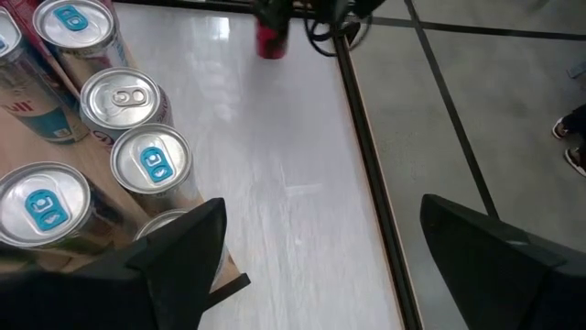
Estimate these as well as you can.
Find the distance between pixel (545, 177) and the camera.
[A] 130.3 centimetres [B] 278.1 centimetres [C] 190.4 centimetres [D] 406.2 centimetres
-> [C]
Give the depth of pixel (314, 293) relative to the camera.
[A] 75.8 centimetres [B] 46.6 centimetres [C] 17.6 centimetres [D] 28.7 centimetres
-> [B]
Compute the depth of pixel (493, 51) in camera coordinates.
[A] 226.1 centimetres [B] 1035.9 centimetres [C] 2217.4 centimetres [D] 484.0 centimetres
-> [A]
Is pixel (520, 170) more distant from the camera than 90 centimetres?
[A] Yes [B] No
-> [A]
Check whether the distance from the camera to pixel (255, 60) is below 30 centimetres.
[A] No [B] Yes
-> [A]
